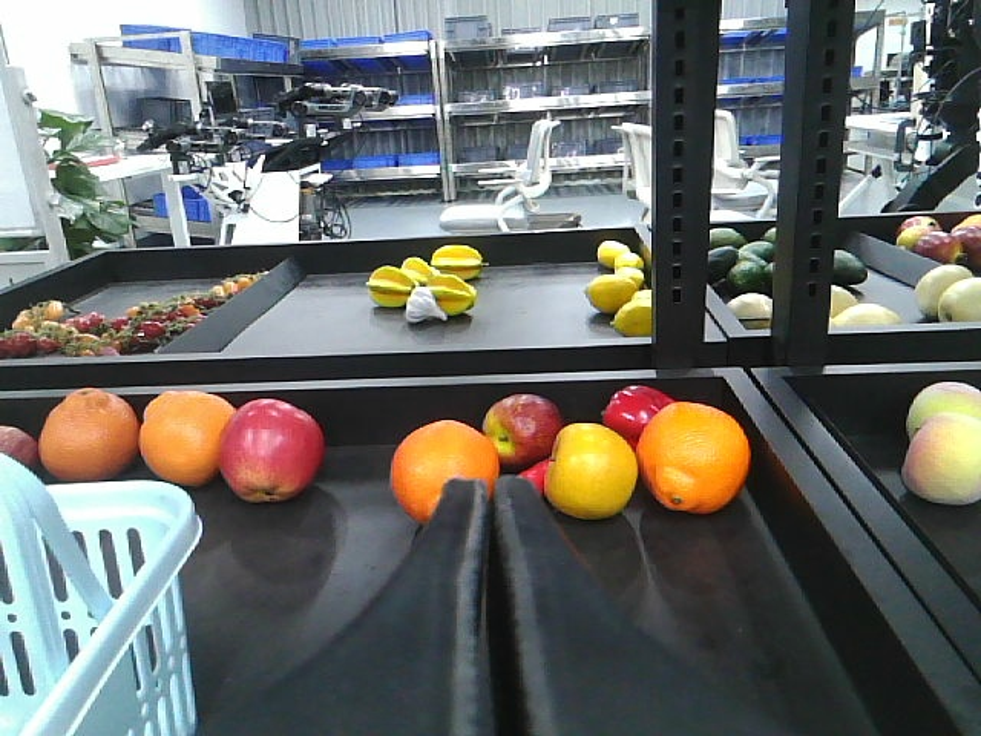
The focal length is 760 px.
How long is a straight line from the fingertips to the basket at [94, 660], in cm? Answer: Estimated at 26.6 centimetres.
